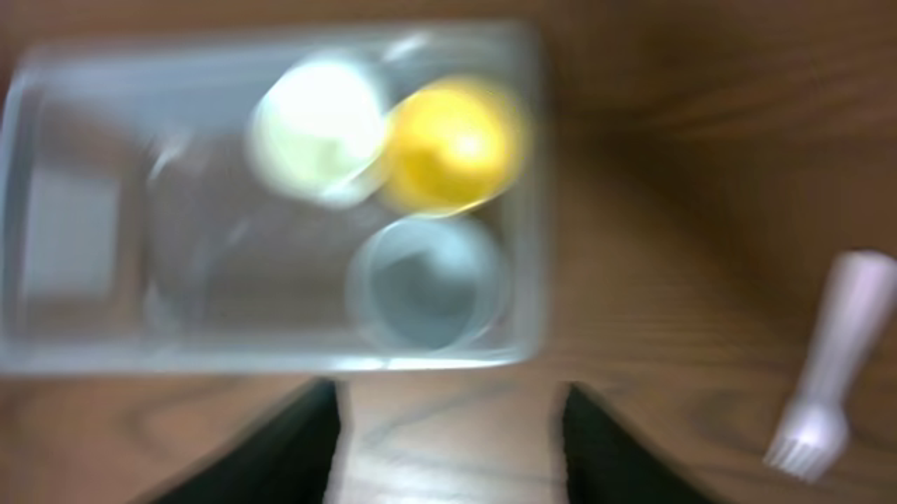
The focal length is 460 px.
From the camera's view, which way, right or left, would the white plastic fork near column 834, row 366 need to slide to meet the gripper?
left

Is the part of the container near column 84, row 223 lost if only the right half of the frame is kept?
yes

